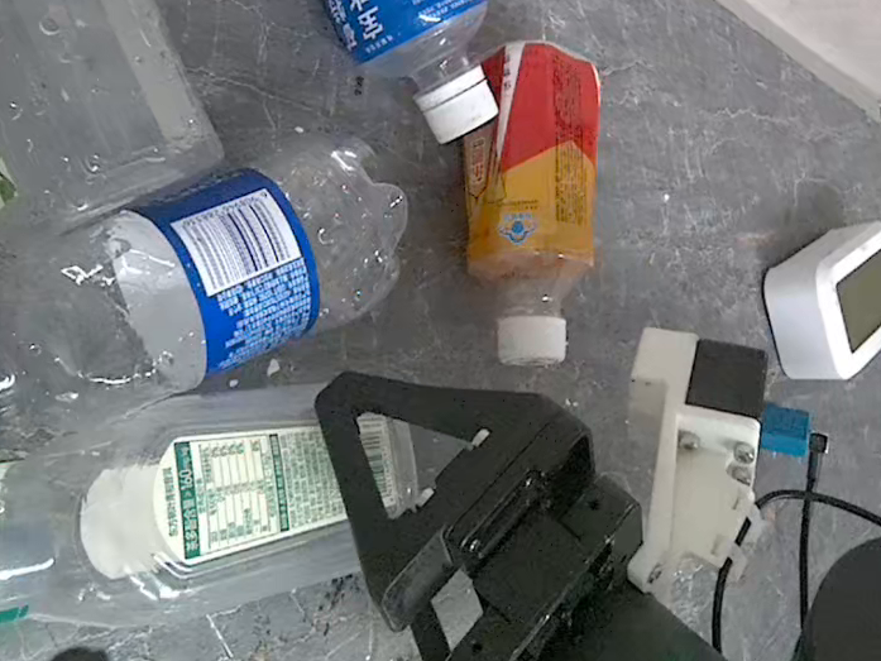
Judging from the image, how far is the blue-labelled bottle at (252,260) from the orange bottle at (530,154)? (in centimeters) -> 14.4 centimetres.
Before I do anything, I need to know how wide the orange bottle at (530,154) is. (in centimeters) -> 5.6 centimetres.
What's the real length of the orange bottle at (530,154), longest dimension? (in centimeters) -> 13.4 centimetres.
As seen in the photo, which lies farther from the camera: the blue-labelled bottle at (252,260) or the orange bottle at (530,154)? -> The orange bottle.
